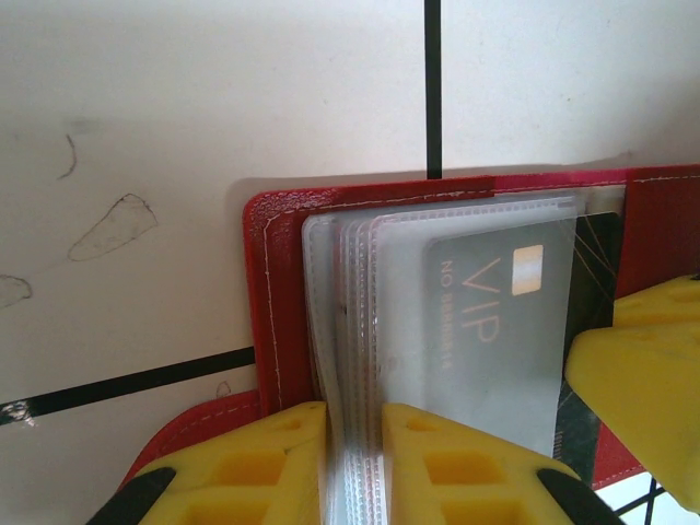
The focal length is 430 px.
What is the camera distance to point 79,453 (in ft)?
0.265

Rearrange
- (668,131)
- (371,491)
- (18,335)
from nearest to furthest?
1. (18,335)
2. (371,491)
3. (668,131)

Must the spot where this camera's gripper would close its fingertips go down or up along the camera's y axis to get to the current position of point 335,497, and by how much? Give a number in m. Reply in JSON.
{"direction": "down", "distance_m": 0.018}

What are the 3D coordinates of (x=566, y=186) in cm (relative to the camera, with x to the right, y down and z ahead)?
(5.5, -2.0, 10.8)

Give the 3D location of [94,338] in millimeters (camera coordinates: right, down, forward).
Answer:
(-45, 13, 77)

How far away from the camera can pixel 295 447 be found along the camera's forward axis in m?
0.070

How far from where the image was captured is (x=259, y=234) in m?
0.081

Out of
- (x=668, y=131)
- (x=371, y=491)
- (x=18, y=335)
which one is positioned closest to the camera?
(x=18, y=335)

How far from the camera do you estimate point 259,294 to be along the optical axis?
8.3 cm

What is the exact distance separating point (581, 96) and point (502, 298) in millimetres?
56

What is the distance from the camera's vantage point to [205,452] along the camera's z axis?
68 millimetres

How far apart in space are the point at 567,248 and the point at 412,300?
0.141ft

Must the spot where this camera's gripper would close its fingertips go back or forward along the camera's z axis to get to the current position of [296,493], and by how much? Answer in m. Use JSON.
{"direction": "back", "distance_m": 0.036}

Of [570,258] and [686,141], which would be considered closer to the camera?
[570,258]

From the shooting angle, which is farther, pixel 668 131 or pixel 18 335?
pixel 668 131

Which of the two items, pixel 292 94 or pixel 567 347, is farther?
pixel 567 347

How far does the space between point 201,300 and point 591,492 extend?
7.0cm

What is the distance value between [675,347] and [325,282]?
0.241ft

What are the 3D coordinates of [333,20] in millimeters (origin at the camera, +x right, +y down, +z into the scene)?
(-3, -46, 80)

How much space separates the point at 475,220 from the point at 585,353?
0.157ft

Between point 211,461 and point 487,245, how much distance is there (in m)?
0.066

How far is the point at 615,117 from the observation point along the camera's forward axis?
0.114 metres

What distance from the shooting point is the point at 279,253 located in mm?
83

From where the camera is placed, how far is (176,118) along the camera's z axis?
0.243 feet

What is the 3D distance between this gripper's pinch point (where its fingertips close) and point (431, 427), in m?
0.022

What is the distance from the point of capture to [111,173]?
7.2 cm

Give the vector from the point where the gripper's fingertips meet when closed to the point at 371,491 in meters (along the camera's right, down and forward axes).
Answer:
(0.004, 0.016, 0.001)
